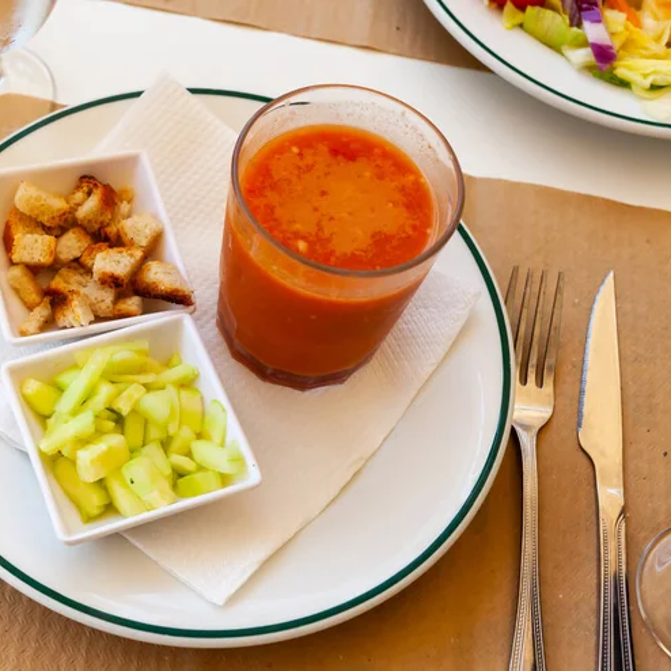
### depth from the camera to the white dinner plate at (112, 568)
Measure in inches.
19.3

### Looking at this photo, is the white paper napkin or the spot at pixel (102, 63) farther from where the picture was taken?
spot at pixel (102, 63)

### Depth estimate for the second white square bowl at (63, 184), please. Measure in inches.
21.9

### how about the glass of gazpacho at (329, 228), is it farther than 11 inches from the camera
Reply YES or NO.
YES

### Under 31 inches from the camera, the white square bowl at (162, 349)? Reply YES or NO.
YES

